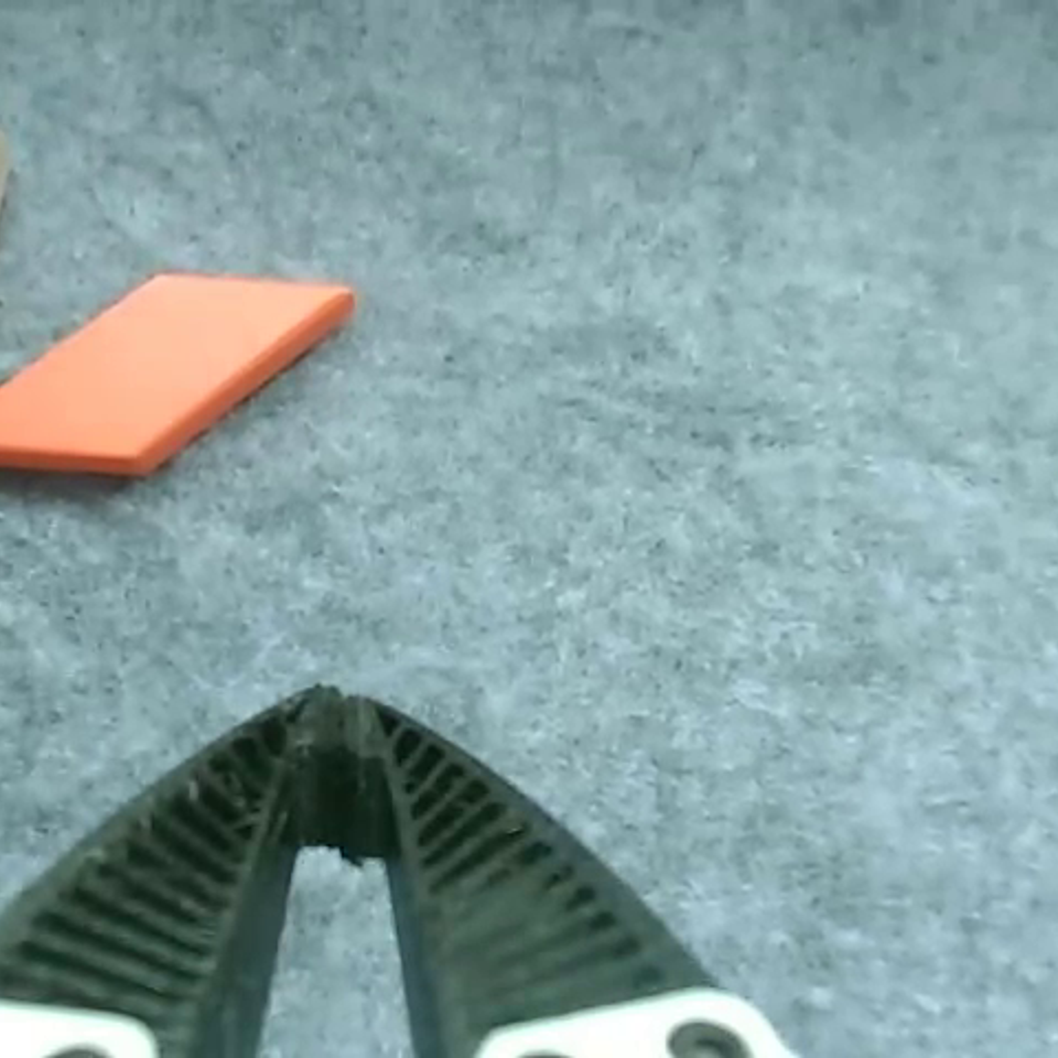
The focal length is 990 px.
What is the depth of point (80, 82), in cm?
19.5
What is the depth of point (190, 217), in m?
0.188
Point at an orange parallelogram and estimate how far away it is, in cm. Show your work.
Pixel: (142, 364)
Edge pixels: (101, 314), (190, 442)
Apparent span = √((190 - 101)² + (442 - 314)²) = 156 px
Real span ≈ 2.7 cm
Depth = focal length × real span / apparent span = 990 × 2.7 / 156 = 17.1 cm
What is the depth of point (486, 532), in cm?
17.2
